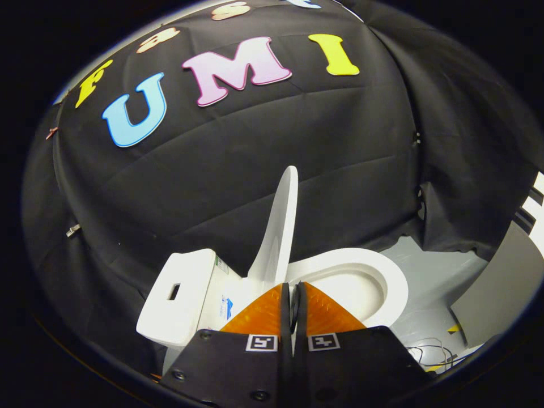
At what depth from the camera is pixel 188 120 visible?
56.7 cm

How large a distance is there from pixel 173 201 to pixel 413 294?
1237 millimetres

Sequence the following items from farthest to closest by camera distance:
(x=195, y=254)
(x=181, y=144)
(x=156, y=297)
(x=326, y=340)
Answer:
(x=181, y=144) > (x=195, y=254) > (x=156, y=297) > (x=326, y=340)

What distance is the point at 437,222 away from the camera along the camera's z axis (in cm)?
80.2

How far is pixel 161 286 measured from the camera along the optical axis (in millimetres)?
419

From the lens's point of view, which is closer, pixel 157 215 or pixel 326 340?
pixel 326 340

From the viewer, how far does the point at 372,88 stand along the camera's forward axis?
1.875 feet

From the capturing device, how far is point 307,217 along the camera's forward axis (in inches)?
31.15

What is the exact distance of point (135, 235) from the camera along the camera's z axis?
27.78 inches

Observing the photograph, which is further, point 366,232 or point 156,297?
point 366,232

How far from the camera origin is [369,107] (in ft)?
2.014

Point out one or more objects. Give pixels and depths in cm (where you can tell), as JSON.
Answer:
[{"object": "tank", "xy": [178, 294], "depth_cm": 37.2}, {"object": "bowl", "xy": [387, 283], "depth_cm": 37.1}, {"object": "lid", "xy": [280, 226]}]

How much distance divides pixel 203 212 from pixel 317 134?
1.855ft

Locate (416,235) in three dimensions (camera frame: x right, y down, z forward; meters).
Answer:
(0.944, 0.231, 0.938)

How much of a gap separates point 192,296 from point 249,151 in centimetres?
55.7

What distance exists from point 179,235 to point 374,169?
3.058ft

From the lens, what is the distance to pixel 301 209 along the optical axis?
2.527ft

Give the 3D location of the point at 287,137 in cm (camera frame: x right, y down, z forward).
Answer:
(5.2, -28.0, 64.5)
